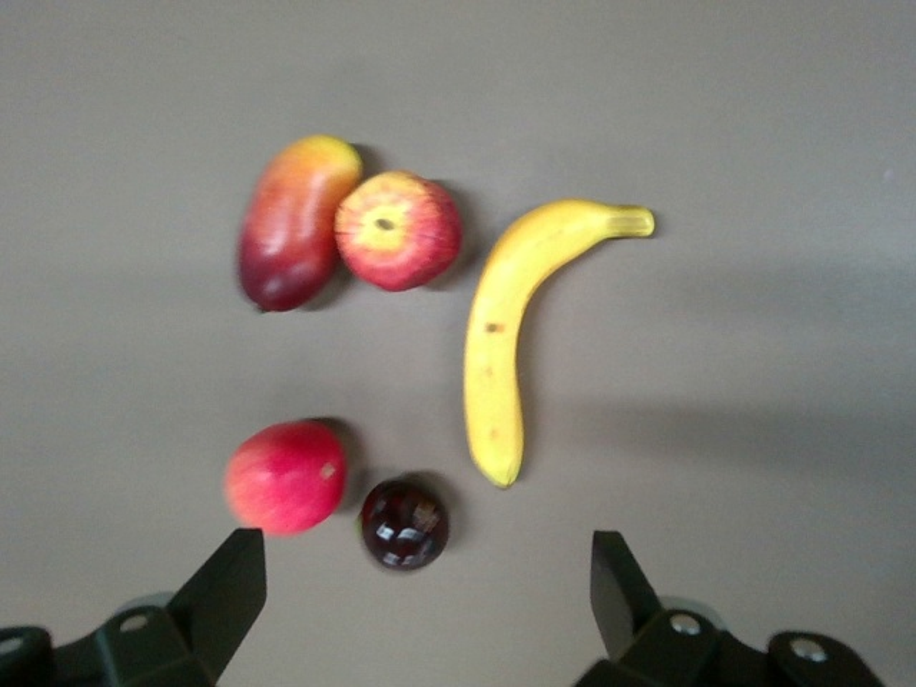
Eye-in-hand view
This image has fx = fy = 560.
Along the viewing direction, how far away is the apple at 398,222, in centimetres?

Approx. 30.9 centimetres

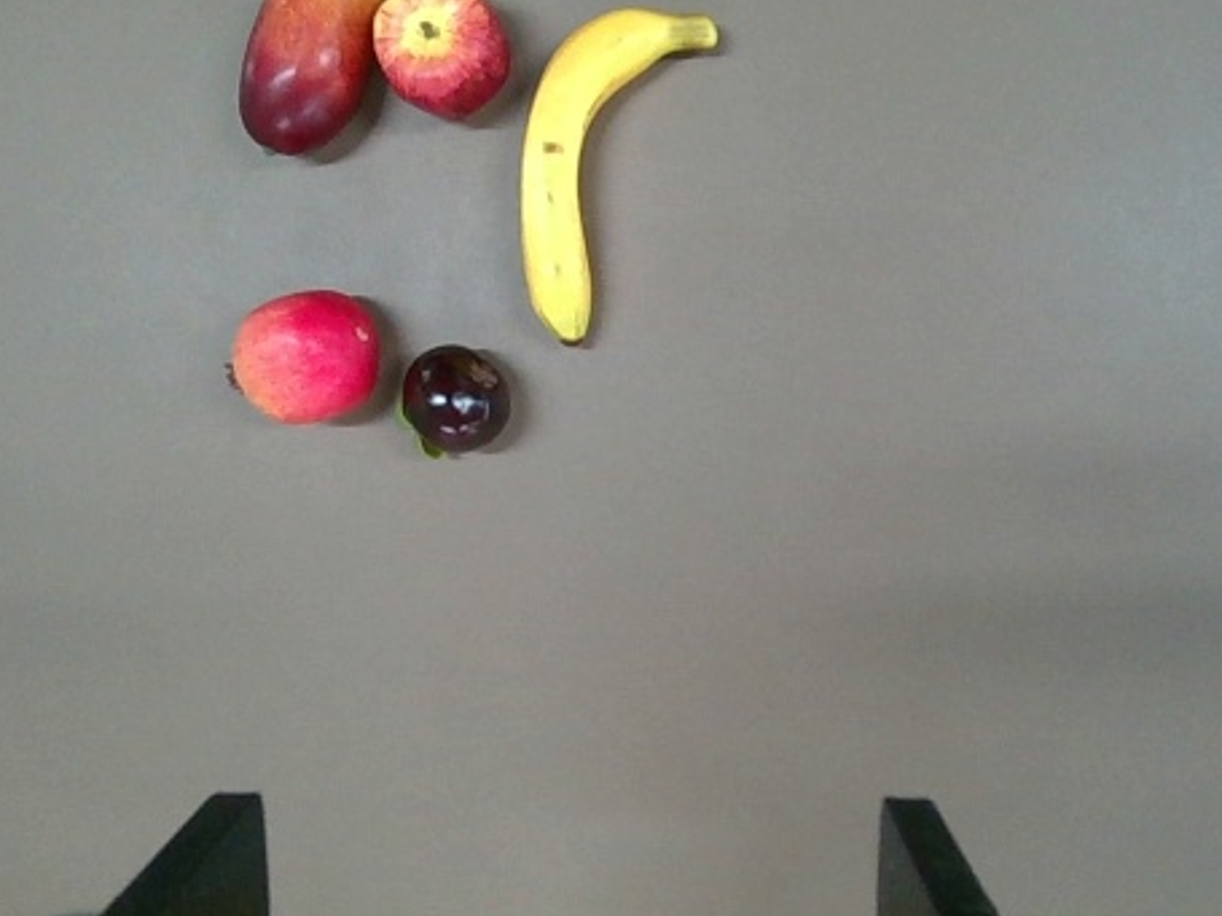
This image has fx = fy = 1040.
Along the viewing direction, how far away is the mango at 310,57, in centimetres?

Approx. 55.2 centimetres

